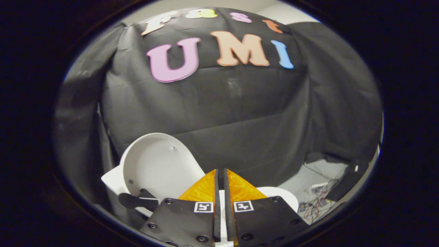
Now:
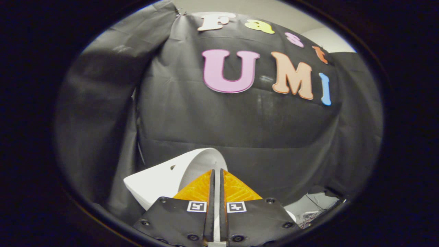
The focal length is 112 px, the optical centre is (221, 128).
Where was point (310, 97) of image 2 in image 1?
[266, 63]
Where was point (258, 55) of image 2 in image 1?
[198, 39]
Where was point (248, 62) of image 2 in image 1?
[189, 48]
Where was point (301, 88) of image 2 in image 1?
[252, 57]
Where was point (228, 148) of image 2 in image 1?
[192, 132]
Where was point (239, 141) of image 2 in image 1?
[202, 123]
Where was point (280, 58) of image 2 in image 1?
[221, 35]
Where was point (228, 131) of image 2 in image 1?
[188, 116]
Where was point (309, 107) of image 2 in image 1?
[267, 73]
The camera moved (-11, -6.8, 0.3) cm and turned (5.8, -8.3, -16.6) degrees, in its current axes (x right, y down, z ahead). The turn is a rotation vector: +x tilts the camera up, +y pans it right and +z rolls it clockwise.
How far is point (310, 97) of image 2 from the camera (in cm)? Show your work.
Match in image 1: (266, 63)
Lens distortion: too large to triangulate
Estimated depth: about 54.2 cm
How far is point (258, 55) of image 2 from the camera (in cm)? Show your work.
Match in image 1: (198, 39)
Lens distortion: too large to triangulate
Estimated depth: about 48.1 cm
